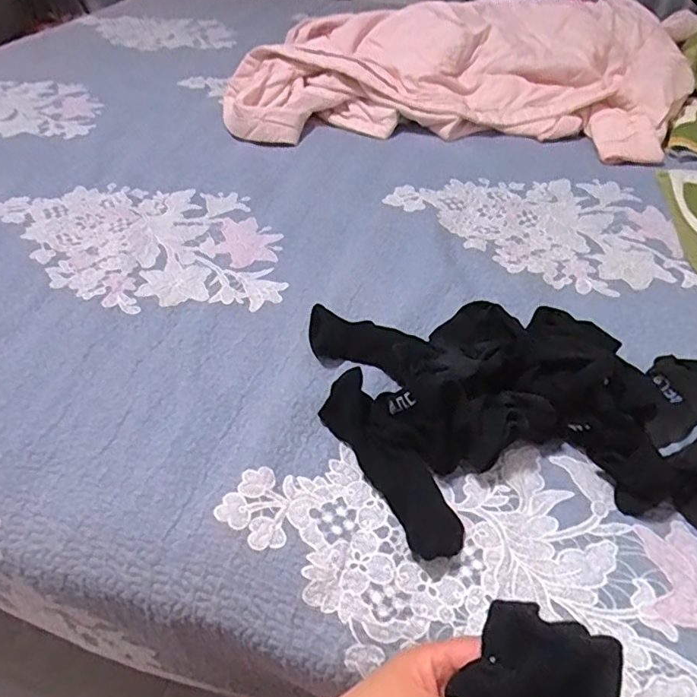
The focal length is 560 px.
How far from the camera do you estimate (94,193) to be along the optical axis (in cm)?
84.6

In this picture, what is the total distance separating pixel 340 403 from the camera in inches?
20.84

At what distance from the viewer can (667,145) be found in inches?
37.64

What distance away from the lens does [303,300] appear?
2.260ft

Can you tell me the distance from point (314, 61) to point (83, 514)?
2.946 ft

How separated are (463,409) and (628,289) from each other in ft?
1.185

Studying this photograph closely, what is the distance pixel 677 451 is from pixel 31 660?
3.509 feet

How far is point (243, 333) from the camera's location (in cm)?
65.4

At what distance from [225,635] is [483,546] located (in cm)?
22.5

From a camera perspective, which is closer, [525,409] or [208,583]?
[208,583]

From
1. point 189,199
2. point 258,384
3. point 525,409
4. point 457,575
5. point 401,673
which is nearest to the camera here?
point 401,673

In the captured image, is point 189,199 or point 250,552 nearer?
point 250,552

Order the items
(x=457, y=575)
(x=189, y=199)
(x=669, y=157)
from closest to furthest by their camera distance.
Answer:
(x=457, y=575) → (x=189, y=199) → (x=669, y=157)

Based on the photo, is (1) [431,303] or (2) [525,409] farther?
(1) [431,303]

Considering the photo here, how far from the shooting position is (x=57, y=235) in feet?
2.528

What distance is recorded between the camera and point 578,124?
0.990 meters

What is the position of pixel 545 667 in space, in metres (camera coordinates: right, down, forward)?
(0.094, 0.152, 0.269)

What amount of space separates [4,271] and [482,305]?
0.607 m

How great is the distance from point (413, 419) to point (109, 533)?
0.935 ft

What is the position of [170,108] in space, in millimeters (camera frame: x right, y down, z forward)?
(-341, -460, 1052)

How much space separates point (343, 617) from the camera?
45.0cm

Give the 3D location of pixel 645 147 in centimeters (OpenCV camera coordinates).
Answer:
(49.0, -33.3, 92.6)

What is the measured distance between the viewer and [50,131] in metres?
1.011
